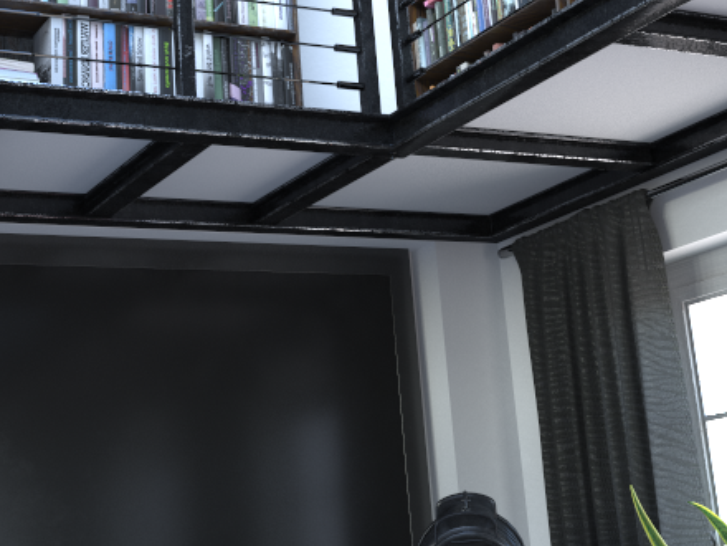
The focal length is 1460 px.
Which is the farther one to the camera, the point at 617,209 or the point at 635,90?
the point at 617,209

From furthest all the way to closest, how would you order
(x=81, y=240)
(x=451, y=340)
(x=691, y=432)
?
(x=451, y=340), (x=81, y=240), (x=691, y=432)

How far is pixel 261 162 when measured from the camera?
13.5 ft

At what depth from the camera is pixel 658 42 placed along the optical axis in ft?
10.4

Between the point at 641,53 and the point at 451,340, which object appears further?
the point at 451,340

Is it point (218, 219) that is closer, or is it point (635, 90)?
point (635, 90)

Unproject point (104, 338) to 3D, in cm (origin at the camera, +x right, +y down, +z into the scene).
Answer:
(-77, 19, 445)

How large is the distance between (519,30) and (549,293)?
838mm

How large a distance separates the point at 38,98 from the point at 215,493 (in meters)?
1.58

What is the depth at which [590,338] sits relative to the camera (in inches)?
176

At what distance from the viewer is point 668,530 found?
4102 millimetres

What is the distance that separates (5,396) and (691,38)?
7.33ft

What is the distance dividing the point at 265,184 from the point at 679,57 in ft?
4.56

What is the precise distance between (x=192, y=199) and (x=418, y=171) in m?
0.70

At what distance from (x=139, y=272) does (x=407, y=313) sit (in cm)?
95

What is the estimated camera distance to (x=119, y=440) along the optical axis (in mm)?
4416

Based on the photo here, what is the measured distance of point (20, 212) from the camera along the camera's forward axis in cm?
423

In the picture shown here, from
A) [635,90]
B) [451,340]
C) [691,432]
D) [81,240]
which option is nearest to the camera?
[635,90]

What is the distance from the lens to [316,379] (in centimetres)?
476

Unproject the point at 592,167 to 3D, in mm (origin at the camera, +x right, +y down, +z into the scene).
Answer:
(659, -301, 4208)

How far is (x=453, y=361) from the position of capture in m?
4.88

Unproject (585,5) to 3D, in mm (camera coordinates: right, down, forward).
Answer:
(480, -573, 3111)

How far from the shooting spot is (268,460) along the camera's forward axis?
463 cm
